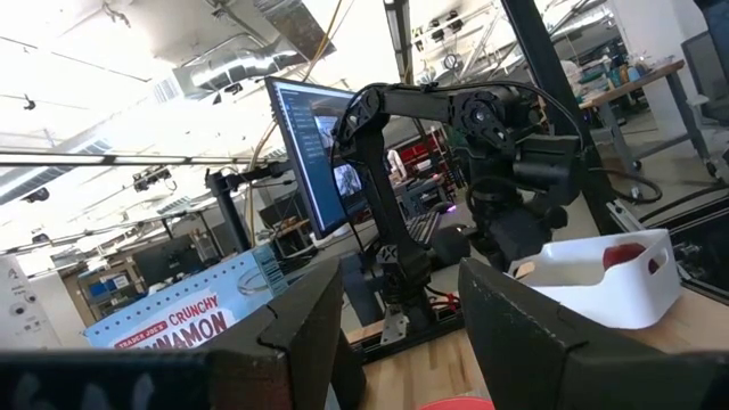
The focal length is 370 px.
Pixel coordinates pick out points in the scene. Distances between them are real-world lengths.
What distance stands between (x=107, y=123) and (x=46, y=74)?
2.015 feet

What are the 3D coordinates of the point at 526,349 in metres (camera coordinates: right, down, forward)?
(0.030, 0.027, 0.070)

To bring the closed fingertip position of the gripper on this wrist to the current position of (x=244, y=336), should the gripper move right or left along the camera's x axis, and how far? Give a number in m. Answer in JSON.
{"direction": "left", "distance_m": 0.031}

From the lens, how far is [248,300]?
433mm

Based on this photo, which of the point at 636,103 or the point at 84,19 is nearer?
the point at 84,19

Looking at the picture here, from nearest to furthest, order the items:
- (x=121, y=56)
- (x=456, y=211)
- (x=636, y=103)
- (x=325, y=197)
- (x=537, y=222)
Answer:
(x=537, y=222)
(x=325, y=197)
(x=456, y=211)
(x=121, y=56)
(x=636, y=103)

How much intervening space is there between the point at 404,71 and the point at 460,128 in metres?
3.532

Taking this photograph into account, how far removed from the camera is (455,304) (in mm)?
692

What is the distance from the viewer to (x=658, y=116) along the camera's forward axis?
11.150 feet

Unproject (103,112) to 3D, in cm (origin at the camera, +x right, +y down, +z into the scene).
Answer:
(-257.9, -93.5, 355.7)

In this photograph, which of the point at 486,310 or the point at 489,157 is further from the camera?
the point at 489,157

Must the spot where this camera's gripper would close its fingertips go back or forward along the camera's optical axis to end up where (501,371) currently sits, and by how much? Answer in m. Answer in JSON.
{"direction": "back", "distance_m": 0.030}

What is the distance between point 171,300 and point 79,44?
3.382m

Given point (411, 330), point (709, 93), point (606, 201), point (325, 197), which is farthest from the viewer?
point (709, 93)

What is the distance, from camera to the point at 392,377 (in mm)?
586

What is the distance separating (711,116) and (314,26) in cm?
320.1

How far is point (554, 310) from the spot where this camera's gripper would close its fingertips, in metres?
0.046

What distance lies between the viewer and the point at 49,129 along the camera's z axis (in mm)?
3544

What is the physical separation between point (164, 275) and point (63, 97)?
6.167ft

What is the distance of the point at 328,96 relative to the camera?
1.148 m

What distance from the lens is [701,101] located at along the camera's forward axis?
2.673 metres

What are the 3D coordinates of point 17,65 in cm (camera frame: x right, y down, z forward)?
(-260.9, -106.3, 272.7)

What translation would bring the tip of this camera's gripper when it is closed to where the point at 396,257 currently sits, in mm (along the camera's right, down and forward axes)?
(39, 66, 519)

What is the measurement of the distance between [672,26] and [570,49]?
63.81 inches

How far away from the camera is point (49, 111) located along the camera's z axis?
3.334m

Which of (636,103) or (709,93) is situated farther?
(636,103)

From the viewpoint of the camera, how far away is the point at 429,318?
66.6cm
